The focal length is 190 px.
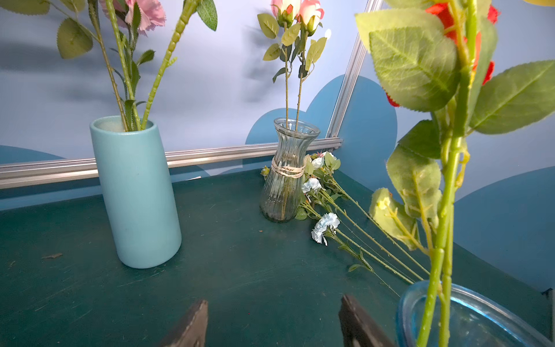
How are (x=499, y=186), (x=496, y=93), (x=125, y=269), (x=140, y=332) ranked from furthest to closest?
(x=499, y=186) > (x=125, y=269) > (x=140, y=332) > (x=496, y=93)

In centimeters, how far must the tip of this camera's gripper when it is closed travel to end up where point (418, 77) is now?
13.8

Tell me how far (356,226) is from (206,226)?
1.206 feet

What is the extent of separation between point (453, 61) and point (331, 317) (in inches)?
13.06

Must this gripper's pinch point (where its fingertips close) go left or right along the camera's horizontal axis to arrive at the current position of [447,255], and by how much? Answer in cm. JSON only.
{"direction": "right", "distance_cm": 10.3}

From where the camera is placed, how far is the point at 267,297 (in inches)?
12.47

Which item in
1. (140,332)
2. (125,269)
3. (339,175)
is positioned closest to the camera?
(140,332)

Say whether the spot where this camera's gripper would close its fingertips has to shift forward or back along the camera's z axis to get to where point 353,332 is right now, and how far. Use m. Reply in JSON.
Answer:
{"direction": "back", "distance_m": 0.020}

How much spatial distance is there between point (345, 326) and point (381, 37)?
145 mm

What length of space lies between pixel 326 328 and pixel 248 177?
40.1 centimetres

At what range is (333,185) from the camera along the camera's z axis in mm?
636

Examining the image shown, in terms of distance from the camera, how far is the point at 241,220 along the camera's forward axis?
44.1 cm

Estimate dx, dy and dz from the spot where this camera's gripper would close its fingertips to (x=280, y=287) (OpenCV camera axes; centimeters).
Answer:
(1.1, 11.2, 23.9)

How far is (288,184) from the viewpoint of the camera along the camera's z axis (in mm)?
422

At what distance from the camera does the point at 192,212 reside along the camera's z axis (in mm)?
432

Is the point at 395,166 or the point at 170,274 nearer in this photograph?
the point at 395,166

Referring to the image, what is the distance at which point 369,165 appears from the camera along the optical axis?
2.380 feet

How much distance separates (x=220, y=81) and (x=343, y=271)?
492mm

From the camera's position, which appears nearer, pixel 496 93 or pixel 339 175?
pixel 496 93

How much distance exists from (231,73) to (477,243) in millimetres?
789

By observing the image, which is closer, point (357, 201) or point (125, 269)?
point (125, 269)

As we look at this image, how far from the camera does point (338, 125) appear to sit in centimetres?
78.1

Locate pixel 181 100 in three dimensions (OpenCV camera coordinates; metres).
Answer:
(-0.216, -0.188, 0.453)

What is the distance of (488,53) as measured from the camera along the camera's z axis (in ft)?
0.354

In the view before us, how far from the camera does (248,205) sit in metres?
0.488

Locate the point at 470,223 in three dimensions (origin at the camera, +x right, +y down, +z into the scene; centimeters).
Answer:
(55.0, 9.6, 54.2)

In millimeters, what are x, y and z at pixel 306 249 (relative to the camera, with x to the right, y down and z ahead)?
(69, 126, 411)
